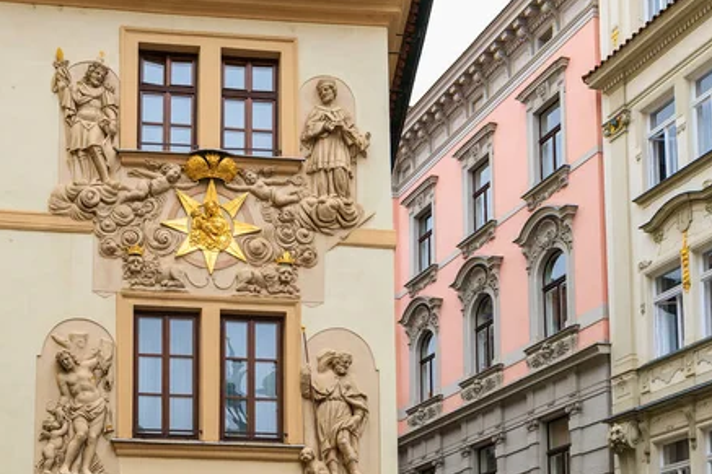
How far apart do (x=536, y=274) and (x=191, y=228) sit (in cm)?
2022

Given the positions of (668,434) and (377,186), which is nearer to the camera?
(377,186)

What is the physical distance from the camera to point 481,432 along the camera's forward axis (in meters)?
45.8

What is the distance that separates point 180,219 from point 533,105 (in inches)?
838

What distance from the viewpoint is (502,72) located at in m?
46.5

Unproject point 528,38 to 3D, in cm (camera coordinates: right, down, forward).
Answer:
(423, -487, 4475)

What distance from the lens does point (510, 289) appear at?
147ft

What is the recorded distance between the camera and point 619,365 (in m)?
38.4

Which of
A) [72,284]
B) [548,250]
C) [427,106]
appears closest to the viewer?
[72,284]

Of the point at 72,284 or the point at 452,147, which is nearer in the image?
the point at 72,284

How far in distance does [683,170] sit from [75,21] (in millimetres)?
15345

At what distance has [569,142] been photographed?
138ft

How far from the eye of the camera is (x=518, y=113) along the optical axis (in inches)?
1779

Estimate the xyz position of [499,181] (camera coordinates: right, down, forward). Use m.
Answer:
(3.61, -1.40, 45.98)

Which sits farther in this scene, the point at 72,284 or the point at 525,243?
the point at 525,243

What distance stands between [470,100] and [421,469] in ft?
33.8

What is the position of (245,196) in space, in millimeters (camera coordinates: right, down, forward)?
(-1480, -544, 24467)

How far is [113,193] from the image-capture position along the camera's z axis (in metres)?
24.1

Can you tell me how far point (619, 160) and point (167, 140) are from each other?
16.9 metres

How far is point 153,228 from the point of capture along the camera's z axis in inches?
949

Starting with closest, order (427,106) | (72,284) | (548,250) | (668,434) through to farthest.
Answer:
(72,284) < (668,434) < (548,250) < (427,106)

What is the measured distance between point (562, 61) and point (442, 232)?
9018 mm

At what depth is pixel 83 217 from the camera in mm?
23994
